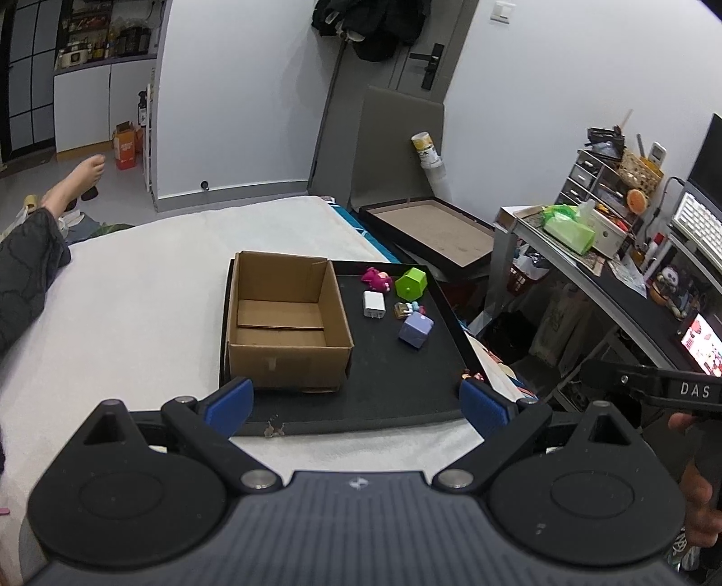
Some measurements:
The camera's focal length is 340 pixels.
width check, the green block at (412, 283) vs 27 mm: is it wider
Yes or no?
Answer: Yes.
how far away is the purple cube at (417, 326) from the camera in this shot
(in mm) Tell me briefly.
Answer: 555 mm or so.
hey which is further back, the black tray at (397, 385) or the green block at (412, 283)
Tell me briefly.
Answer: The green block, I'd say.
